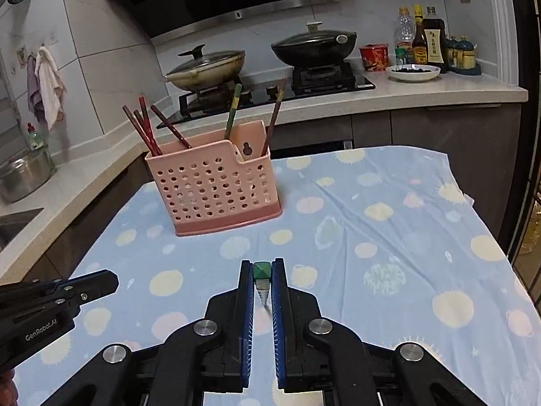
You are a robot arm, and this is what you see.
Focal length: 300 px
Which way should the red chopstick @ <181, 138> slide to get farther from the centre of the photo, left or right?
Left.
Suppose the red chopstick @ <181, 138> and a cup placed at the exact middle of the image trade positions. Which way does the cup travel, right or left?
Left.
